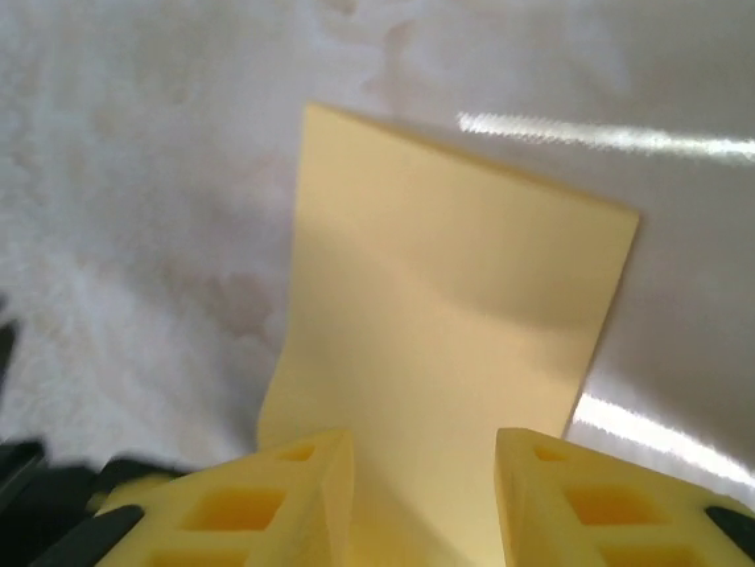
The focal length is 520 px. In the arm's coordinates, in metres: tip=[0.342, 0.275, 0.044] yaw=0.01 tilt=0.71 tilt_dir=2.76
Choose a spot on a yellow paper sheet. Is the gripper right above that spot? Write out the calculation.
Yellow paper sheet: pixel (456, 276)
Spot straight below the gripper: (516, 386)
Offset right in the picture ≈ -0.016 m
Offset up in the picture ≈ 0.023 m
Picture right, in the arm's axes = (cos(yaw), sin(yaw)) = (cos(0.01), sin(0.01)) = (1.000, 0.010)
Picture up, in the arm's axes = (-sin(yaw), cos(yaw)) = (-0.010, 1.000)
Move = offset right × picture right + offset up × picture up = -0.016 × (1.000, 0.010) + 0.023 × (-0.010, 1.000) = (-0.016, 0.023) m
Target = tip + move = (0.342, 0.275) + (-0.016, 0.023) = (0.326, 0.298) m
Distance to move = √((-0.016)² + 0.023²) = 0.028 m
Lined up (within 0.02 m)? 0.028 ≥ 0.02, so no
